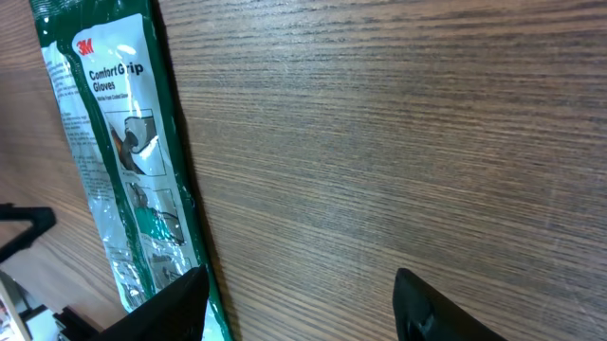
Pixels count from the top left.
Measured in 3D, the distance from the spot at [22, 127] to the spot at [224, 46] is 306 mm.
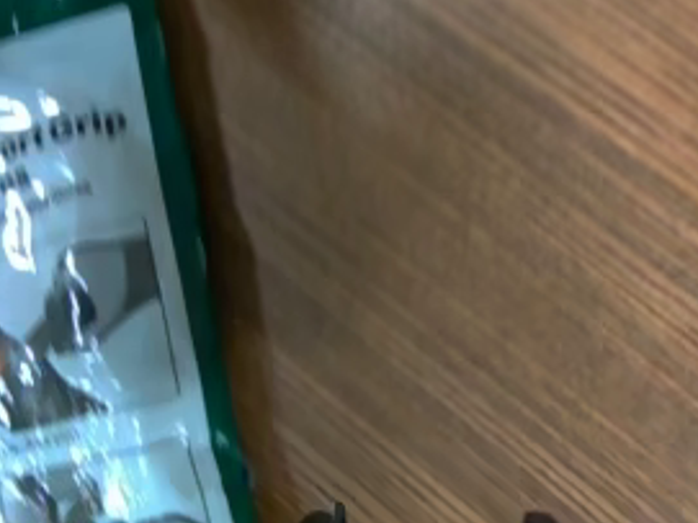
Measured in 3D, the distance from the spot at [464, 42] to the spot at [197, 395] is 95 mm.
